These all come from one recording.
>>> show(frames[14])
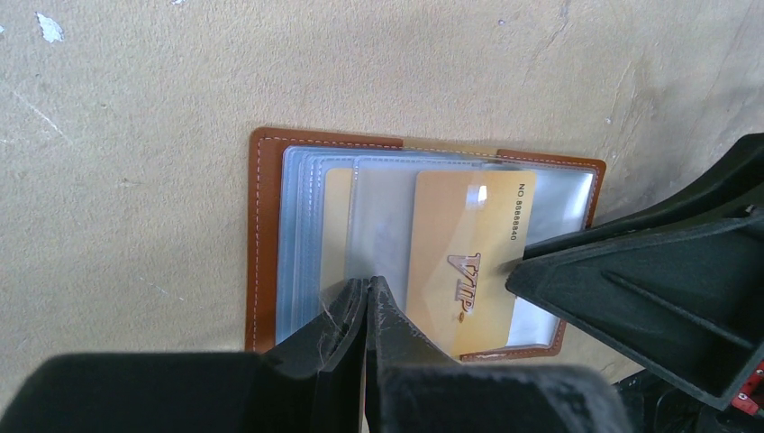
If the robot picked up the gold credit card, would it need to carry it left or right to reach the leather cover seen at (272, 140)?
Left.
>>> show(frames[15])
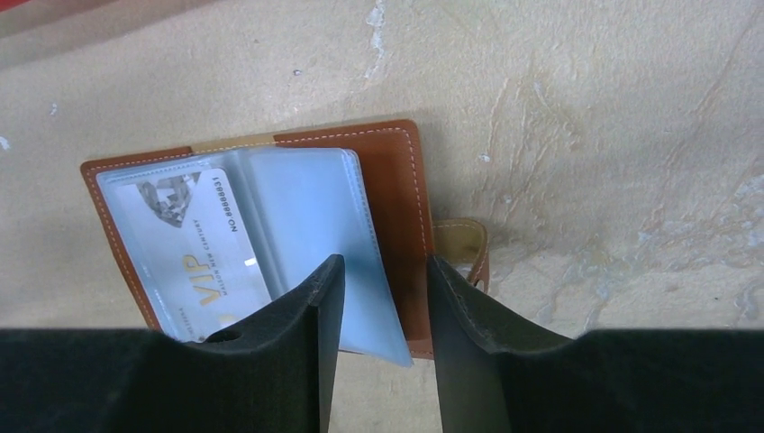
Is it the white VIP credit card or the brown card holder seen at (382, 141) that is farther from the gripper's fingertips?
The white VIP credit card.
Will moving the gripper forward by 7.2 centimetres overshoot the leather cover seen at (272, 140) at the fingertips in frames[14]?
Yes.
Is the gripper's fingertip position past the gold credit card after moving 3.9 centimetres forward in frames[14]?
Yes.
